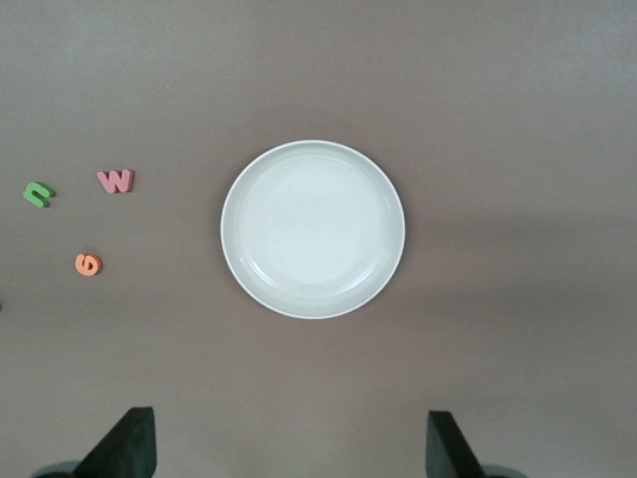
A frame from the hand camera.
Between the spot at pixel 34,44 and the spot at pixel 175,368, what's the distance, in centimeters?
Approximately 39 centimeters
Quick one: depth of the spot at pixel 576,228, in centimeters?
Approximately 52 centimeters
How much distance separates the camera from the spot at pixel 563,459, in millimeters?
Approximately 600 millimeters
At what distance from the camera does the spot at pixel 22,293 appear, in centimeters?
Approximately 55 centimeters
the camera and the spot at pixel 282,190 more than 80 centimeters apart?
No
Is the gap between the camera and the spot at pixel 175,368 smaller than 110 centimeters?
Yes
